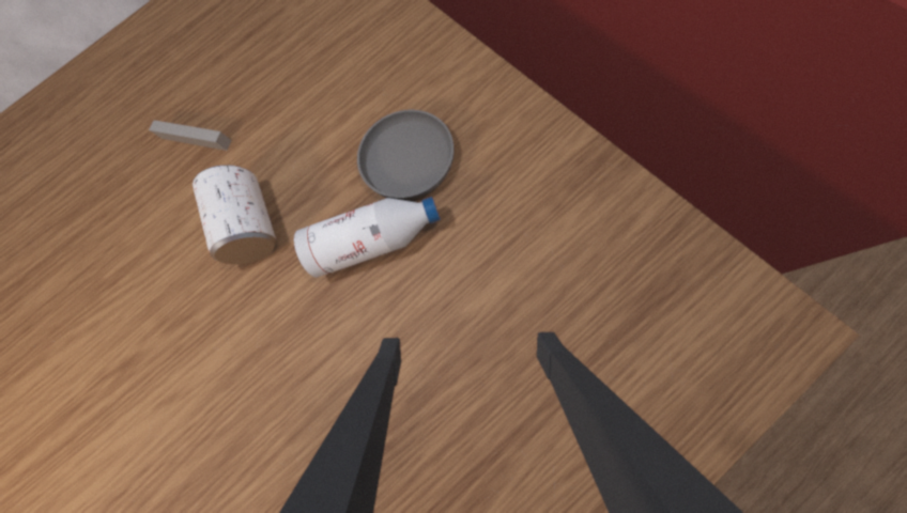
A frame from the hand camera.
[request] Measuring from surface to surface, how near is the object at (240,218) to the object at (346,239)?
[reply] ~42 mm
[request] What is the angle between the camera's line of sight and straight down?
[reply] ~18°
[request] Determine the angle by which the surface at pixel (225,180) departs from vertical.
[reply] ~59°
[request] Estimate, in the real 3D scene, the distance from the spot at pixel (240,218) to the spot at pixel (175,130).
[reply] ~243 mm
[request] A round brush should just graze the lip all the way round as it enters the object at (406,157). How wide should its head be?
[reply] ~125 mm
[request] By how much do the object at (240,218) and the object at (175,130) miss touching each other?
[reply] ~85 mm
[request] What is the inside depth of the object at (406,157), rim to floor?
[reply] ~16 mm
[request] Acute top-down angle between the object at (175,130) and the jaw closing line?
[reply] ~17°
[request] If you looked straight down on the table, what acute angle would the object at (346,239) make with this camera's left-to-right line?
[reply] ~18°
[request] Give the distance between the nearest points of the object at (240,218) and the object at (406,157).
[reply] ~131 mm
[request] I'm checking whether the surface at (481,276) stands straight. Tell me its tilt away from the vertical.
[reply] ~90°
